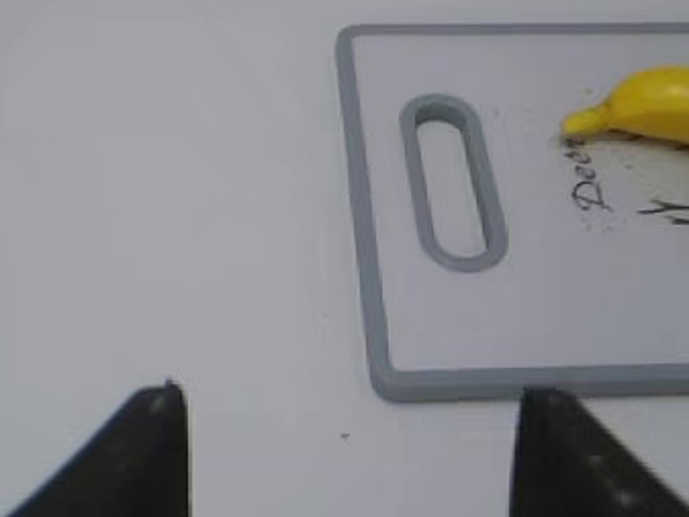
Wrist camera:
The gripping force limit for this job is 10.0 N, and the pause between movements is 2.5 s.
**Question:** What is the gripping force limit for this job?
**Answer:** The gripping force limit is 10.0 N.

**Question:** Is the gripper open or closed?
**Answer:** The gripper is open.

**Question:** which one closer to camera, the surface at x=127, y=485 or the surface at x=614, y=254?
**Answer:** the surface at x=127, y=485

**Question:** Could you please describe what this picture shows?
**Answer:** The picture shows a white board with a grey border and a handle slot lying on a pale surface, with a yellow banana-shaped object partly in view on top of it and two dark gripper fingers at the bottom edge.

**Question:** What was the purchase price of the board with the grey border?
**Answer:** The price of the board cannot be determined from the photo.

